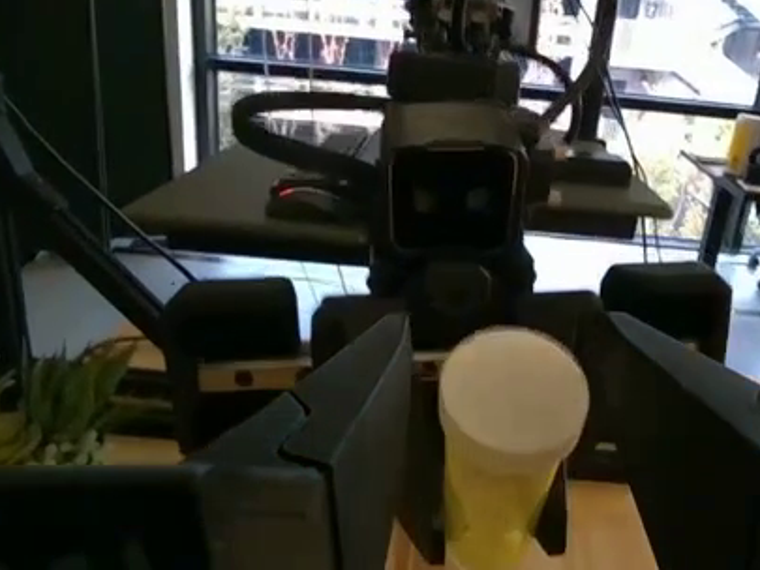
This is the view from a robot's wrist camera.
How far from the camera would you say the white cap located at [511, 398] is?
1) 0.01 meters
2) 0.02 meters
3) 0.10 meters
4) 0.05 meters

3

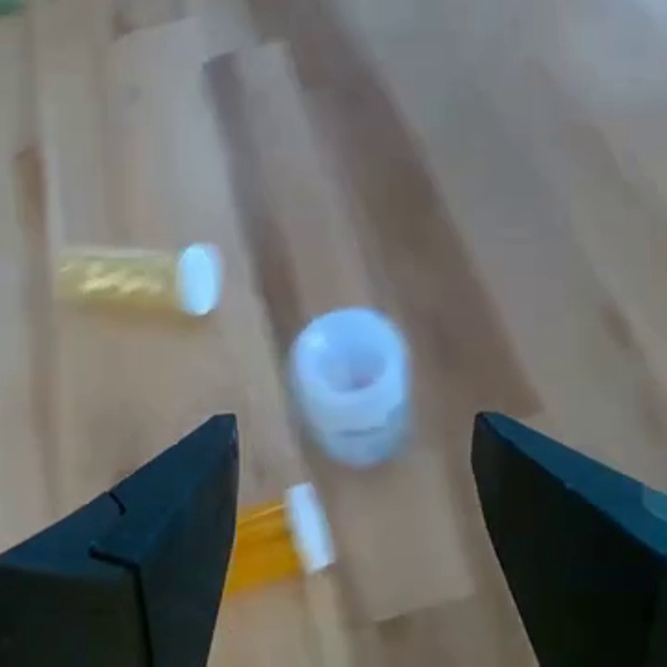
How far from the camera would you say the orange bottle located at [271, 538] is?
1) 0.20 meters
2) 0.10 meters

1

